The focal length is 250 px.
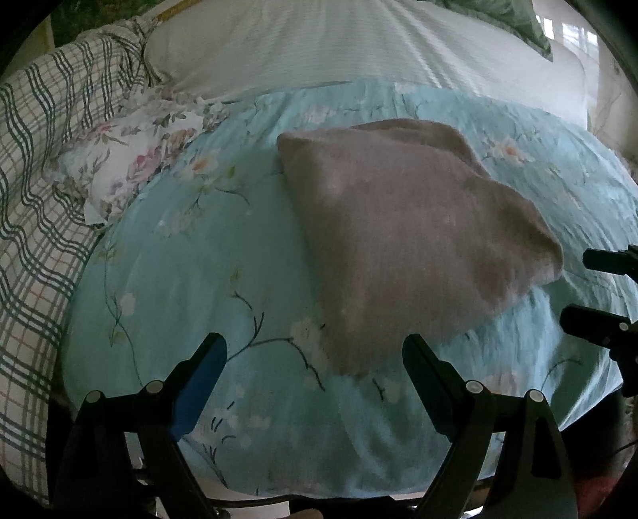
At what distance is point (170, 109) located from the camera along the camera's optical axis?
465 mm

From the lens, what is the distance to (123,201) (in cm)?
38.0

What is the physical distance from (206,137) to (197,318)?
0.44 m

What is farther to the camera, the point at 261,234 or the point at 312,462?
the point at 261,234

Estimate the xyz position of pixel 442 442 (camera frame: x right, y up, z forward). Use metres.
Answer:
(0.085, -0.115, 0.119)

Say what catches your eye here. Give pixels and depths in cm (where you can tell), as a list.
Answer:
- folded mauve cloth (407, 240)
- floral cloth (132, 160): 37.9 cm

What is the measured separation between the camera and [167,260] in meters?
0.26

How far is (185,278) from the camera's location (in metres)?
0.24

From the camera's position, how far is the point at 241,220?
0.28 m

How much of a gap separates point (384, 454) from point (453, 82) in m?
0.72

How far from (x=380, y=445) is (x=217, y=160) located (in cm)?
45.0

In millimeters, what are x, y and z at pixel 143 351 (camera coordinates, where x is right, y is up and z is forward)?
(-169, -81, 193)

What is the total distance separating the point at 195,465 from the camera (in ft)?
0.42

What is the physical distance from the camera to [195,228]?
284 millimetres

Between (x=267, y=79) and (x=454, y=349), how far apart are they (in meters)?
0.67

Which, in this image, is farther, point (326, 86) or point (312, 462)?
point (326, 86)

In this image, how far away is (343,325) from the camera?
0.17 metres

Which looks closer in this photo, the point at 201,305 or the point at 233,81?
the point at 201,305
